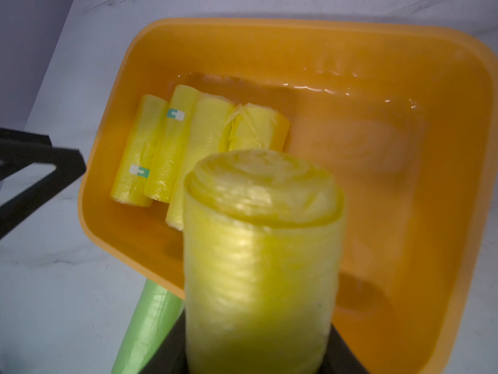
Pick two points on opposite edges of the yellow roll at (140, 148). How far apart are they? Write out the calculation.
Physical size ≈ 12.7 cm
Endpoints: (130, 204), (150, 95)
Size in pixels = √((150 - 130)² + (204 - 95)²) = 111 px
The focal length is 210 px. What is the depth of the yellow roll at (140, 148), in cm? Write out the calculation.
Distance = focal length × physical size / size in pixels = 210 × 12.7 / 111 = 24.0 cm
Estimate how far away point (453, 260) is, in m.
0.140
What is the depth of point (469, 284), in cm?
13.1
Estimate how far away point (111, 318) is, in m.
0.288
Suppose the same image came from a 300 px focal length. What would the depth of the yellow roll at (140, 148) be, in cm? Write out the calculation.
Distance = focal length × physical size / size in pixels = 300 × 12.7 / 111 = 34.3 cm
